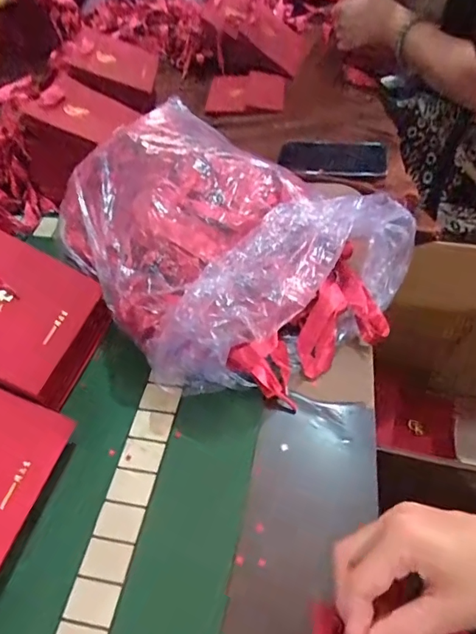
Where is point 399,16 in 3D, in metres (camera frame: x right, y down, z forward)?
(0.265, -0.494, 0.796)

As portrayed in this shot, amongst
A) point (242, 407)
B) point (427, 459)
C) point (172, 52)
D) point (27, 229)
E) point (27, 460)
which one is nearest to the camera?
point (27, 460)

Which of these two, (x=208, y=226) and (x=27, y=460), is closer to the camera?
(x=27, y=460)

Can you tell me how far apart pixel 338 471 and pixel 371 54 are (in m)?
0.849

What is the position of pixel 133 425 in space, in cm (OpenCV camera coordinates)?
(-10.5, 10.8, 48.2)

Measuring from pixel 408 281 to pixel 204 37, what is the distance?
0.657 m

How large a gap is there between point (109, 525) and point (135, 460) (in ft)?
0.198

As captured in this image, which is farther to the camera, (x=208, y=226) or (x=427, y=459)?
(x=427, y=459)

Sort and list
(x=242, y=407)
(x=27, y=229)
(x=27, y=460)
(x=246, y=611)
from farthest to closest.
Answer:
(x=27, y=229)
(x=242, y=407)
(x=27, y=460)
(x=246, y=611)

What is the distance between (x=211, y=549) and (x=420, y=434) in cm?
65.1

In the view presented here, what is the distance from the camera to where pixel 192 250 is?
1.581 ft

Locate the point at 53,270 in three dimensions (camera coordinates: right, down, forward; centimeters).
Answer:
(-19.4, -4.9, 50.8)

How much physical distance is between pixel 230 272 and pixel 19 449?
24.6 cm

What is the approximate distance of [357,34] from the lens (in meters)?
0.921

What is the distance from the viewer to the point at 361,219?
0.518m

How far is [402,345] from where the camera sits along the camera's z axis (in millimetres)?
957

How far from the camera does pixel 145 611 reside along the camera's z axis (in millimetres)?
374

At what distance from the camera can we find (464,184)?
0.872 meters

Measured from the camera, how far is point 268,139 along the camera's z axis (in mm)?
791

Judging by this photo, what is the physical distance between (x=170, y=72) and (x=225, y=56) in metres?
0.130

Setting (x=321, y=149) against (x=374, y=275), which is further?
(x=321, y=149)

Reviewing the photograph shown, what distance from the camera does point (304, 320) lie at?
0.512 m

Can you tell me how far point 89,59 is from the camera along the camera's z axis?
0.824 m
